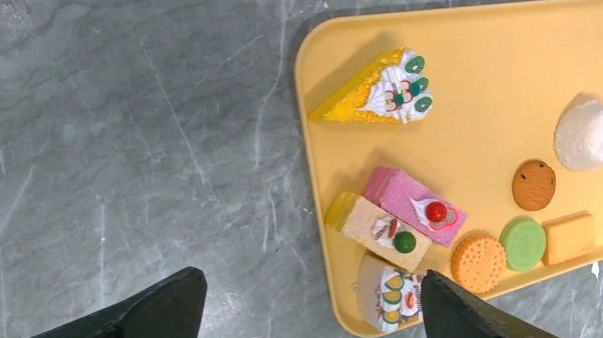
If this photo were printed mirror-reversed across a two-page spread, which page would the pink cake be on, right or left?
left
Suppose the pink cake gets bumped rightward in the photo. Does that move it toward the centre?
no
